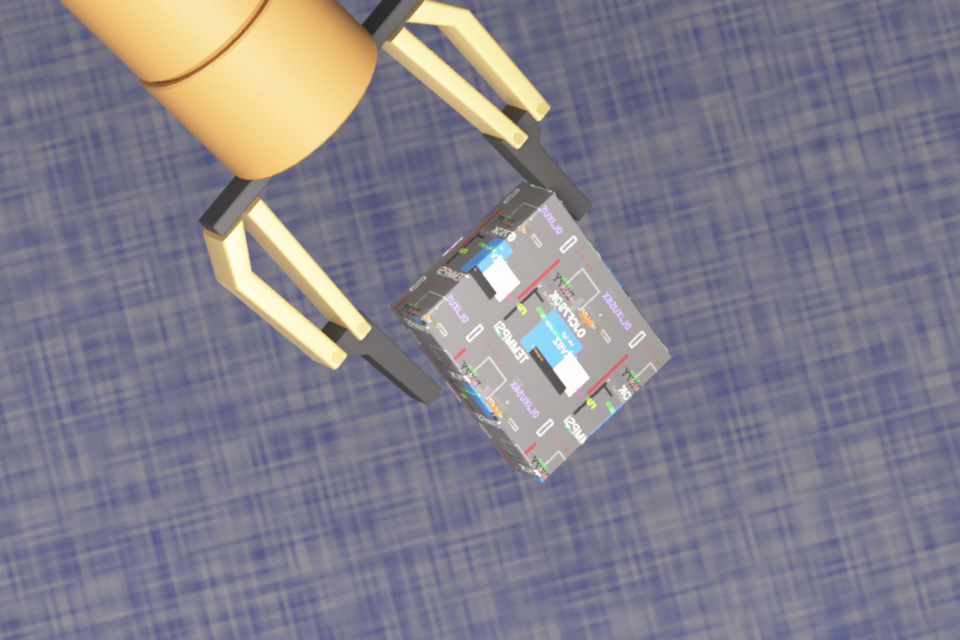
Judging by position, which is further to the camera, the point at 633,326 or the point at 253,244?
the point at 253,244

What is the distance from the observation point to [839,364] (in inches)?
78.54

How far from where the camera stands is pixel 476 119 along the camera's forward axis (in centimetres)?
165.9

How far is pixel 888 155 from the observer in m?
2.008

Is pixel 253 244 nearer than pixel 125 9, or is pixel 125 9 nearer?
pixel 125 9

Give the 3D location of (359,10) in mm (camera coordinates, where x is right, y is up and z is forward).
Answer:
(-57, 146, 2017)

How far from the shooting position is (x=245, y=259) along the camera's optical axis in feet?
5.300

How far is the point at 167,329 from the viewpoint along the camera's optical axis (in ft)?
6.550

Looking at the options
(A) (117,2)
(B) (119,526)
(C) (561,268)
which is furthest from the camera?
(B) (119,526)

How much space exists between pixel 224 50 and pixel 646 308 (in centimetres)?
47.0

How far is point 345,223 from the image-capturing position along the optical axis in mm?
2003

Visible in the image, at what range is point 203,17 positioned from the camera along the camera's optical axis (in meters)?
1.562

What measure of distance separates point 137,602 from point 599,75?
12.91 inches

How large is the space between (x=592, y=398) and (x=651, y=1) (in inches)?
14.67

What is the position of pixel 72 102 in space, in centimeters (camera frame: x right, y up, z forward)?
(-19.1, 10.2, 201.1)

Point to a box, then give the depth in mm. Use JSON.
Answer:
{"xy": [531, 330], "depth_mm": 1675}

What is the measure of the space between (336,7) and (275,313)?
119mm

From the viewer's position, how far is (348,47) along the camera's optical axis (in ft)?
5.239
